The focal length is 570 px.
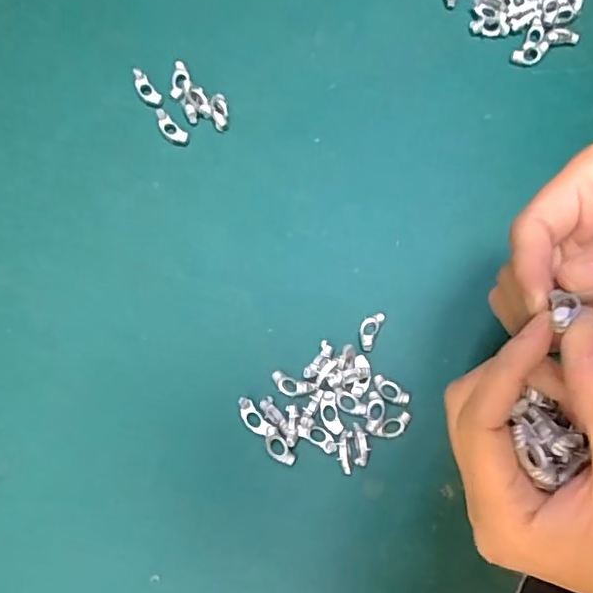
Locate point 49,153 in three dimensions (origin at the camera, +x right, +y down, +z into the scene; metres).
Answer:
(-0.134, -0.074, 0.356)

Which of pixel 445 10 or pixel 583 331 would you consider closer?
pixel 583 331

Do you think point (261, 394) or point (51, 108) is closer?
point (261, 394)

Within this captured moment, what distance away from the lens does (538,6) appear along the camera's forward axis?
0.354m

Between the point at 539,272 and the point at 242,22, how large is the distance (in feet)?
0.903

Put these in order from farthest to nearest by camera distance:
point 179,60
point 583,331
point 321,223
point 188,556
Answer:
point 179,60 > point 321,223 > point 188,556 > point 583,331

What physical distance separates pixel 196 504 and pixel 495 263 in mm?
193

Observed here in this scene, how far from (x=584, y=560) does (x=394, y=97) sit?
27.4cm

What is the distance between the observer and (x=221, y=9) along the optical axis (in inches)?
15.30

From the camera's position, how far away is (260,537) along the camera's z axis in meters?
0.259

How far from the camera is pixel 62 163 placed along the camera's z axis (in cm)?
35.2

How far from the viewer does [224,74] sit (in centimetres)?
36.5

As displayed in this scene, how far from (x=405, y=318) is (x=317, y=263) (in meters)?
0.056

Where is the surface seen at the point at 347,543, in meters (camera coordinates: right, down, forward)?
(0.024, 0.116, 0.254)

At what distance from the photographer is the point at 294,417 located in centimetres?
27.3

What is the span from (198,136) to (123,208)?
0.057 meters

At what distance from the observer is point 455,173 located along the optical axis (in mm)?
328

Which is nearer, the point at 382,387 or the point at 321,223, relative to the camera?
the point at 382,387

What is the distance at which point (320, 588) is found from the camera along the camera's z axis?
248mm

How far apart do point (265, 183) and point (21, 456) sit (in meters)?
0.187

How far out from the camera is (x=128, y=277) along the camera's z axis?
32.0 cm

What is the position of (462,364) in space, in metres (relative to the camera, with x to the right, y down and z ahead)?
(0.084, 0.035, 0.281)

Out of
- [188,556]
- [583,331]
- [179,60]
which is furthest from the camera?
[179,60]
